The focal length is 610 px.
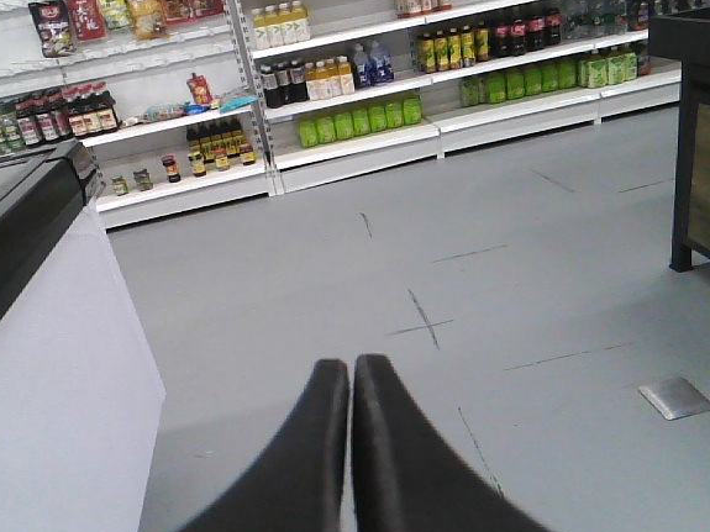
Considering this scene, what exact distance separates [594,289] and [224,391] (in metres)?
1.164

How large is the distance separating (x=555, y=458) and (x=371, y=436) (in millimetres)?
1374

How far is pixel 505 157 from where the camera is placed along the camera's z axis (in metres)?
3.174

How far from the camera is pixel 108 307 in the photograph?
992 millimetres

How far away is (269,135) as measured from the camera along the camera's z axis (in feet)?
11.112

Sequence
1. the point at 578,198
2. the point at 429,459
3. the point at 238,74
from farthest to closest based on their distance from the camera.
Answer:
the point at 238,74 → the point at 578,198 → the point at 429,459

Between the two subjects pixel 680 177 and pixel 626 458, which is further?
pixel 680 177

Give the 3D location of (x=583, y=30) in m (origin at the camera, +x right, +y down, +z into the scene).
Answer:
(1.315, -1.361, 3.504)

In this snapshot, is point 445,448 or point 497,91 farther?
point 497,91

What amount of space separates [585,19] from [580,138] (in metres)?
0.794

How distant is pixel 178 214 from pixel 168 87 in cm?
73.1

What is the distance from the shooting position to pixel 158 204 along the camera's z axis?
318.0 centimetres

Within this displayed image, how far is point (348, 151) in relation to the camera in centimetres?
327.0

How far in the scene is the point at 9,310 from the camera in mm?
667

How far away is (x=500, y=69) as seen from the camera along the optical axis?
135.90 inches

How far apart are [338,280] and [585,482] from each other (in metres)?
1.184

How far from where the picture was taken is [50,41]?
3.069 m

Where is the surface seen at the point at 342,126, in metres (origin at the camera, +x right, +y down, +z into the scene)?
(-0.070, -0.781, 3.383)

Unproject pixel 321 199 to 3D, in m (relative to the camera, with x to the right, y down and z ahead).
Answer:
(-0.171, -0.339, 3.089)

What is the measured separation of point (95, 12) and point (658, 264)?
2859 mm

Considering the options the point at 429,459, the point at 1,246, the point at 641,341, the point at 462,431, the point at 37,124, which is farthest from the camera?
the point at 37,124

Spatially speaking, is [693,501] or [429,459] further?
[693,501]

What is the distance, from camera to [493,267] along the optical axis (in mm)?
2145
